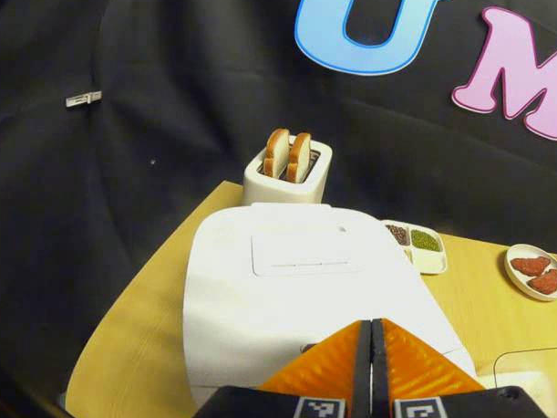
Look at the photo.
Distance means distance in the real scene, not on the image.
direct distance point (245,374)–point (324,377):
6.9 centimetres.
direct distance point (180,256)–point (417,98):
60.1 centimetres.
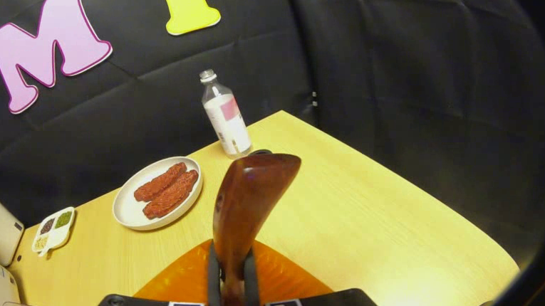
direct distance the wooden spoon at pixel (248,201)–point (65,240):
50.7 centimetres.
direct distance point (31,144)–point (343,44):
100.7 centimetres.
